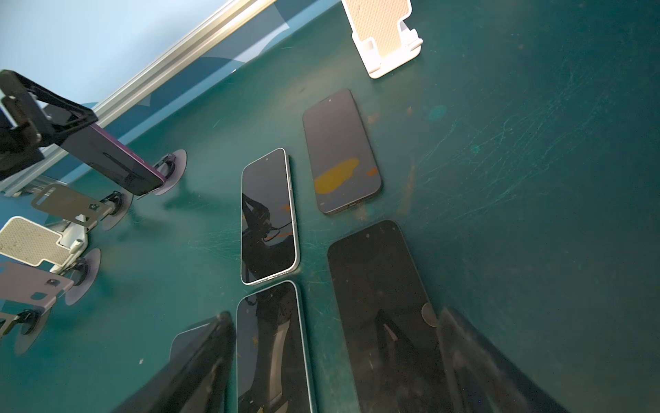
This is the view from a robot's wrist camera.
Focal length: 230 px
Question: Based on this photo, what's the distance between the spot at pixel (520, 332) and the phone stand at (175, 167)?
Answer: 49.4 cm

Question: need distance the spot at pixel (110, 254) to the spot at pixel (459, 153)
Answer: 53.5 cm

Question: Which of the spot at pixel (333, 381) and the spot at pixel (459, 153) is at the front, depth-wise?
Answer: The spot at pixel (333, 381)

